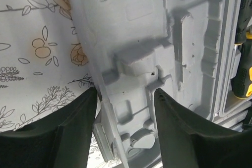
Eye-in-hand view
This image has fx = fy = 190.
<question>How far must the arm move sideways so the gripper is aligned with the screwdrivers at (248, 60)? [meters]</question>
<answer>Just about 0.135 meters right.</answer>
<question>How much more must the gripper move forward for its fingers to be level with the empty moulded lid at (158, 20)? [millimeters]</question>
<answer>The empty moulded lid at (158, 20): 34 millimeters.</answer>
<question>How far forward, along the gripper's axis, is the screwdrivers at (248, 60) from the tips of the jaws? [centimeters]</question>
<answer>5.9 centimeters in the pointing direction.</answer>
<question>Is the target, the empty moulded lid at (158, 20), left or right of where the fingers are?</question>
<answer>Going by the photo, right.</answer>
